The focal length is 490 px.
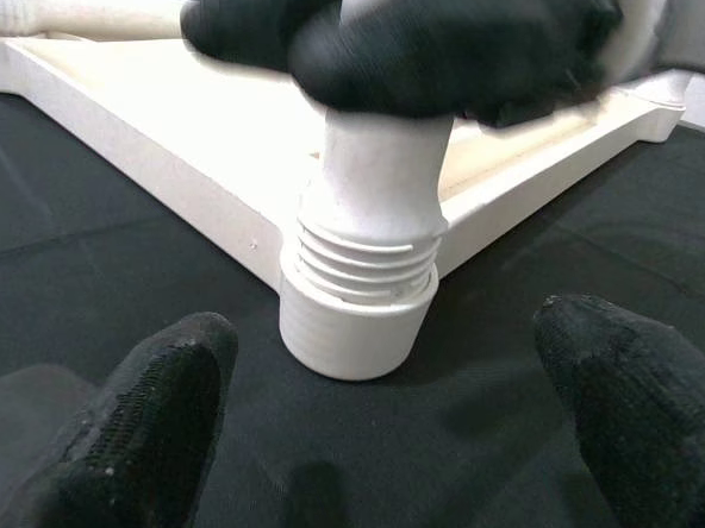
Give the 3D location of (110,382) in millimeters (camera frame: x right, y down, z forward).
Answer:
(-35, 17, 70)

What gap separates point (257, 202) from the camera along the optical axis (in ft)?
0.657

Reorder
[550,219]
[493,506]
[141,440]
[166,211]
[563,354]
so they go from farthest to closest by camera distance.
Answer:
1. [550,219]
2. [166,211]
3. [493,506]
4. [563,354]
5. [141,440]

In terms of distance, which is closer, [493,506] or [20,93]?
[493,506]

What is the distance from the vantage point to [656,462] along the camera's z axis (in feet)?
0.212

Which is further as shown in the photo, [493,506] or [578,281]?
[578,281]

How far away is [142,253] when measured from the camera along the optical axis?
22.2 centimetres

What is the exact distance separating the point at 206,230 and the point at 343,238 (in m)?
0.110

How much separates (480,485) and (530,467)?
0.020 meters

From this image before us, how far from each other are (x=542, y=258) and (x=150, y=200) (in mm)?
221

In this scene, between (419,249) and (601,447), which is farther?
(419,249)

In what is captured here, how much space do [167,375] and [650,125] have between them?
1.864 feet

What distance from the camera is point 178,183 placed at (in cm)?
23.4

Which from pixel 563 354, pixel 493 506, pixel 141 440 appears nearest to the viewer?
pixel 141 440

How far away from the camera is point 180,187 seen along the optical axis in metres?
0.234

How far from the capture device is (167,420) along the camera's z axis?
70 millimetres

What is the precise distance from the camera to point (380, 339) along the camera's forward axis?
0.537 feet

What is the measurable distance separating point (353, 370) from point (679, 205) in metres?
0.352

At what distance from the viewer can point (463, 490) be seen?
0.146 metres

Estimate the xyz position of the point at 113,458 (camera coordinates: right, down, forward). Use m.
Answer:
(-0.030, 0.024, 0.060)

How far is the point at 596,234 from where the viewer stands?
1.044 ft

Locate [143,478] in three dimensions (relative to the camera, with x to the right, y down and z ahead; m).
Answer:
(-0.027, 0.028, 0.063)

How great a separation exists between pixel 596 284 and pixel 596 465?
0.210 m
